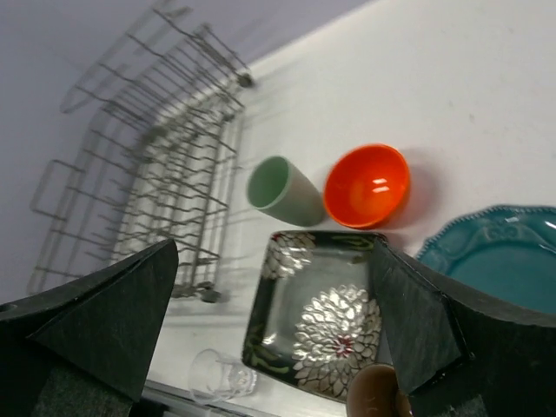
After turning this image 90 degrees to the left, is the teal plate at [497, 249] in the top or bottom half? Format: JSON
=> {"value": "top"}
Should the operator aim the camera further right or left to push the teal plate at [497, 249] out of the frame sooner? Format: JSON
=> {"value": "left"}
Would pulling the bowl at [367, 182] to the right bring it closer to the centre of the photo? Format: JSON
=> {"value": "no"}
